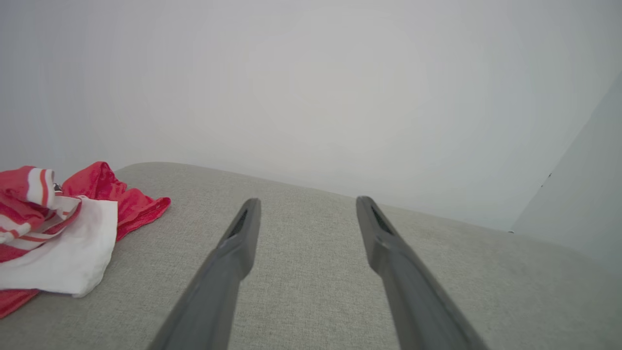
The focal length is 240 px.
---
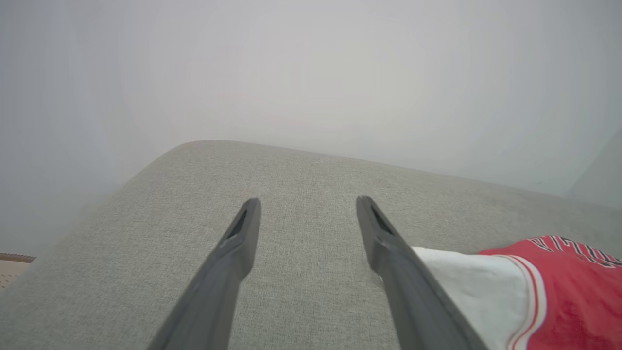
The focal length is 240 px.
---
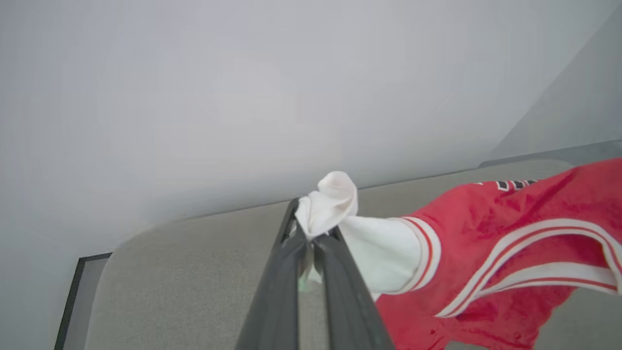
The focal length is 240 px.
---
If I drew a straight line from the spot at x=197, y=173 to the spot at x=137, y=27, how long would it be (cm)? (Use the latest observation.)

29.8 cm

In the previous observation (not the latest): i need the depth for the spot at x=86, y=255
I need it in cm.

22.7 cm

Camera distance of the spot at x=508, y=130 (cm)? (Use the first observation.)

59.3 cm

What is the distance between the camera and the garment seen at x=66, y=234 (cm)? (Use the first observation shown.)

22.3 cm

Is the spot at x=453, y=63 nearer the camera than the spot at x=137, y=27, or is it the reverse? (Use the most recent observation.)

the spot at x=137, y=27

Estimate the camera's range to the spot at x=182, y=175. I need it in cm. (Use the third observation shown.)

51.6 cm

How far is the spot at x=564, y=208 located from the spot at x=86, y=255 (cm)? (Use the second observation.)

64.7 cm

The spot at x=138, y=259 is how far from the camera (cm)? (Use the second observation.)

22.8 cm

